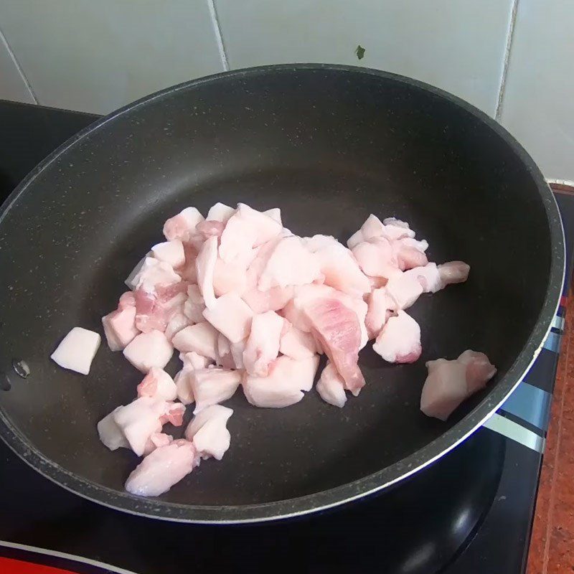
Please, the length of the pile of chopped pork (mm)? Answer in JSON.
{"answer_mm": 193}
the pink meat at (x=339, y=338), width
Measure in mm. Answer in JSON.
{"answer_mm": 19}
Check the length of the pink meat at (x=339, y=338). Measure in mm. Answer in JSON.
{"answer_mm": 44}
